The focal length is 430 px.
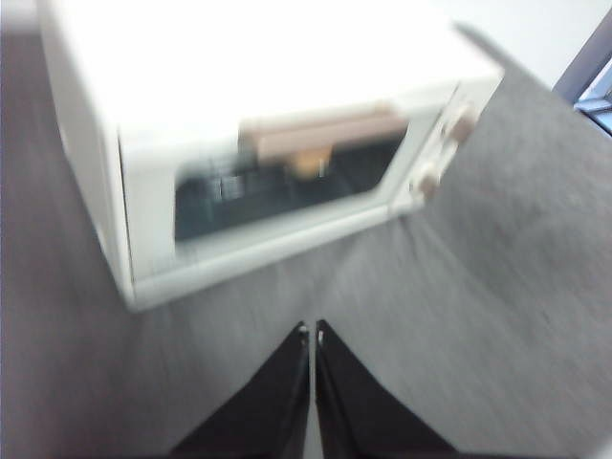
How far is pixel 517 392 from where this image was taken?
44.1 centimetres

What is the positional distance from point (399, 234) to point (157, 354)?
31.6 centimetres

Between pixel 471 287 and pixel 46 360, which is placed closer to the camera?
pixel 46 360

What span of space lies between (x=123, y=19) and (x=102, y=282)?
229 millimetres

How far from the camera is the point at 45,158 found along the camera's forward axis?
19.09 inches

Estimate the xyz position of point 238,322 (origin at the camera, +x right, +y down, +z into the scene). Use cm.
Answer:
(-7.1, 8.8, 41.3)

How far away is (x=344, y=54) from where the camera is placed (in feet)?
1.182

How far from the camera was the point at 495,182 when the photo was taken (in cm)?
68.6

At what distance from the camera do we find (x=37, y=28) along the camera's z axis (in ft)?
2.066

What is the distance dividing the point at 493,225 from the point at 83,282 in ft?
1.688

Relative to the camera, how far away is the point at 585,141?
0.864 metres

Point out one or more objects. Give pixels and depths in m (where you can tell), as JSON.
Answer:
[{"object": "oven", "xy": [269, 143], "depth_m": 0.286}, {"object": "handle", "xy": [325, 137], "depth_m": 0.312}, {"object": "bread", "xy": [308, 163]}]

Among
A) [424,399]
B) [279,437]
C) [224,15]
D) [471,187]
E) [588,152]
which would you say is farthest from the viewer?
[588,152]

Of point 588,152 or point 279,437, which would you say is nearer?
point 279,437

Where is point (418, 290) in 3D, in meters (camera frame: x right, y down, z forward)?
(0.120, 0.069, 0.497)

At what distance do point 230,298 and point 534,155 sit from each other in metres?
0.618

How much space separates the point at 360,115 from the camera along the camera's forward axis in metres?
0.340

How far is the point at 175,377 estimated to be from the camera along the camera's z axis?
36.5cm
